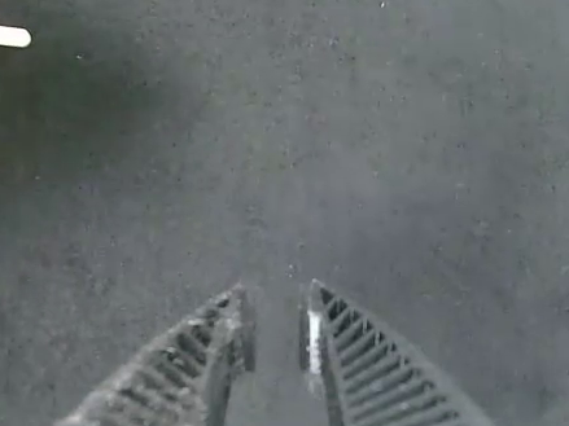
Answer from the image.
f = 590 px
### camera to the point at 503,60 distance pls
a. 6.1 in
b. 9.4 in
b. 9.4 in

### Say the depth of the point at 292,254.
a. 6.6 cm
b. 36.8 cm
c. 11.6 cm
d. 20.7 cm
d. 20.7 cm

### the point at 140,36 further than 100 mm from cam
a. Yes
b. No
a. Yes

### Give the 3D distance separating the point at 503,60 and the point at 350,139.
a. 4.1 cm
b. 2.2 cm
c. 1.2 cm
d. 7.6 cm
d. 7.6 cm

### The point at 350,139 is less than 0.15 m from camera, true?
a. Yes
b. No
b. No

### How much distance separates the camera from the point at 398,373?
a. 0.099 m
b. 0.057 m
a. 0.099 m

